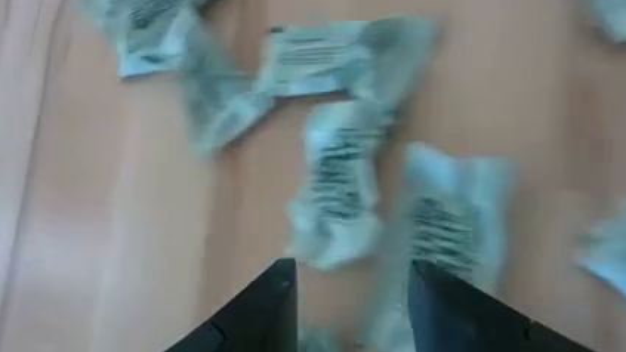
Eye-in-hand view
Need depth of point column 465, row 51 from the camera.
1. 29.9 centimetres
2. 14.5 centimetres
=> 2
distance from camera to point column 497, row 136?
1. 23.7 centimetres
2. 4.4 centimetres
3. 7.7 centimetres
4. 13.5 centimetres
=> 4
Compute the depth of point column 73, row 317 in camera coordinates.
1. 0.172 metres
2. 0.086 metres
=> 1
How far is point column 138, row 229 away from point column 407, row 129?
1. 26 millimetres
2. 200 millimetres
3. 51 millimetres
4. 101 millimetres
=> 4
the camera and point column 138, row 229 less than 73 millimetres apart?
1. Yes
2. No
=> 2
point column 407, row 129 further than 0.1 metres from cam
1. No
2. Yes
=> 2
